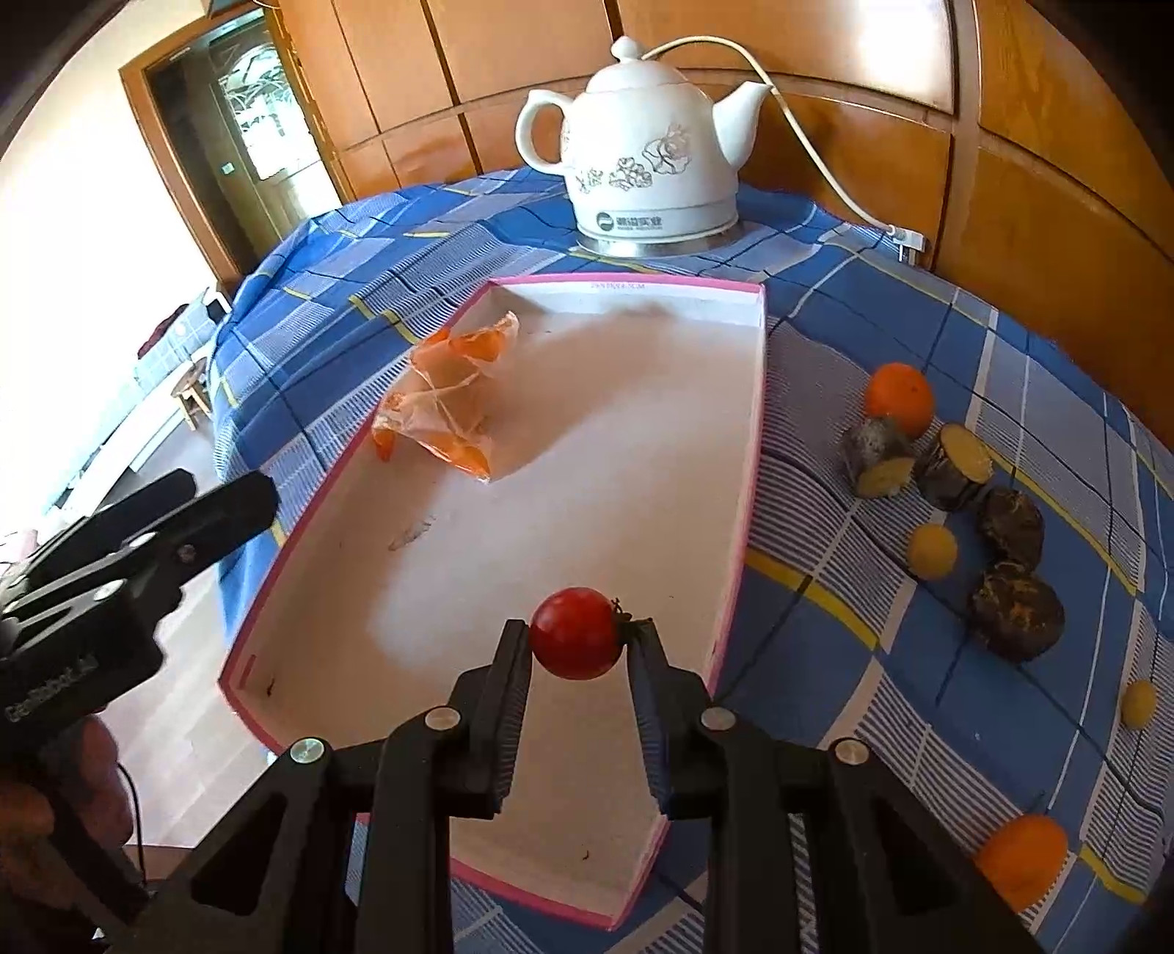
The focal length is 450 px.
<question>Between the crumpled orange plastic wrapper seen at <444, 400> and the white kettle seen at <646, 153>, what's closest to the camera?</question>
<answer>crumpled orange plastic wrapper</answer>
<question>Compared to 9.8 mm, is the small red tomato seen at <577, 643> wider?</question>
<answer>yes</answer>
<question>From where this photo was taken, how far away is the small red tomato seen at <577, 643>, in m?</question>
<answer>0.108</answer>
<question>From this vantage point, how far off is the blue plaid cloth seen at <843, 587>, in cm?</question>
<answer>14.4</answer>
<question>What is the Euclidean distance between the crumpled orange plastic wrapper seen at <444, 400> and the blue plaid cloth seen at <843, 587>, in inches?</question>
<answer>7.1</answer>
